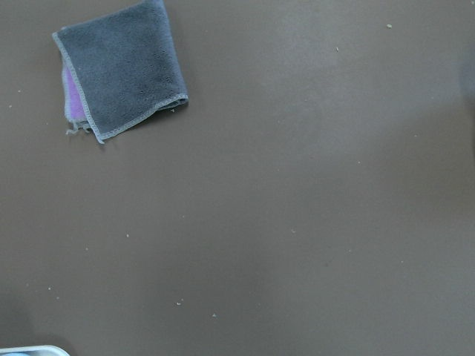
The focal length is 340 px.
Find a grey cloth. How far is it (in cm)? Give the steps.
Pixel: (119, 55)
Opposite edges: (77, 87), (173, 48)
Size in the image = √((173 - 77)² + (87 - 48)²) = 104 px
Physical size ≈ 11.1 cm
Depth = focal length × physical size / size in the image = 340 × 11.1 / 104 = 36.3 cm
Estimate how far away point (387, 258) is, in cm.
31.5
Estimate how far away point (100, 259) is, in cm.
34.4
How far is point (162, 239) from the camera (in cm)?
34.0
